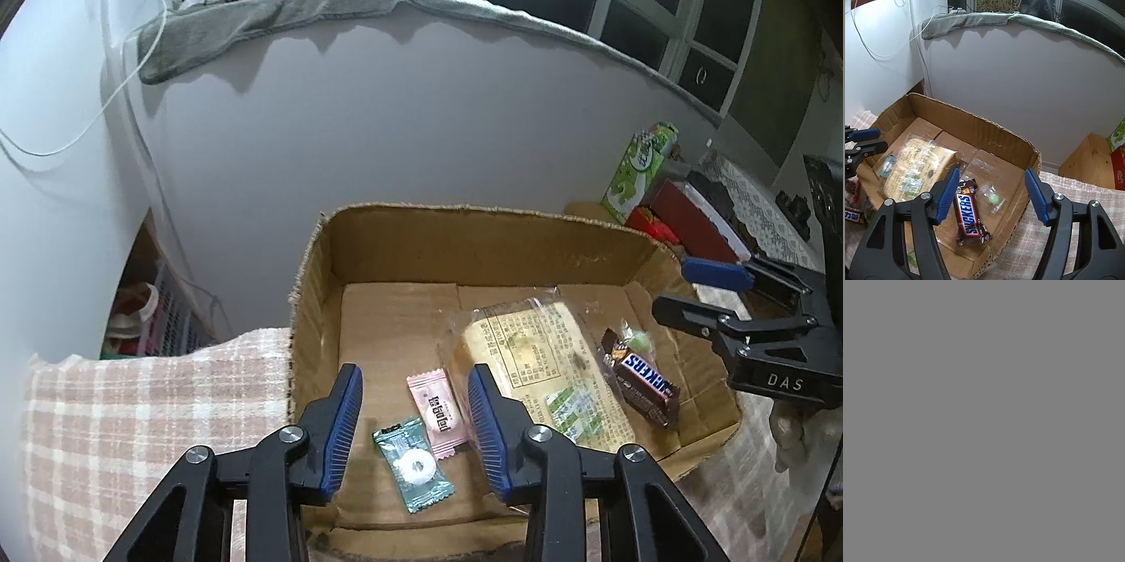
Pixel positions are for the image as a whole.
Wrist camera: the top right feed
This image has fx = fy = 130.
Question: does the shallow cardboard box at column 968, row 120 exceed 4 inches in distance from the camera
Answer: Yes.

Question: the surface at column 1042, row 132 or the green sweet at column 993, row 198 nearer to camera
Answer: The green sweet at column 993, row 198 sits closer.

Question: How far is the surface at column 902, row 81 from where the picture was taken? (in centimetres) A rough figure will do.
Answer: I'd say 50 centimetres.

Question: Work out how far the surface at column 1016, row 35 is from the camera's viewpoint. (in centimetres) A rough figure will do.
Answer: It's about 35 centimetres away.

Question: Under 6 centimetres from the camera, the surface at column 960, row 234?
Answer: No.

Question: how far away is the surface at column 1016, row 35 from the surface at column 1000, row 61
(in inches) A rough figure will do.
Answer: I get 5 inches.

